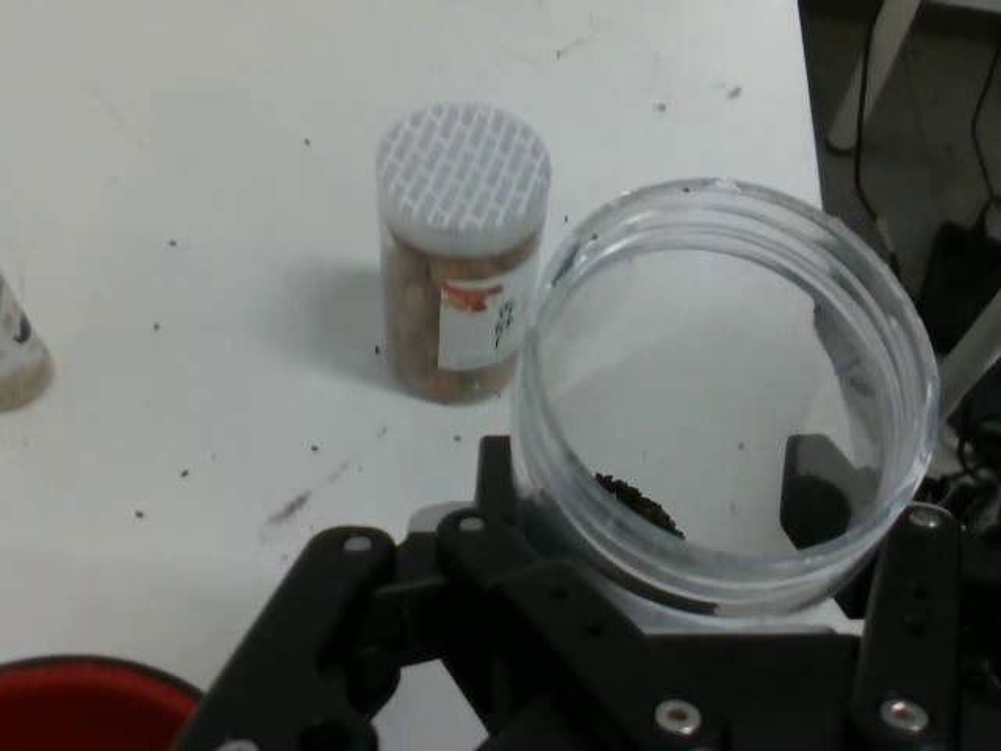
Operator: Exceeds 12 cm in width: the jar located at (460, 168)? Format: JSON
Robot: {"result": false}
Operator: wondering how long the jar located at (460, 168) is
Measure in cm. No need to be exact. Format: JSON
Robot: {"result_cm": 13}
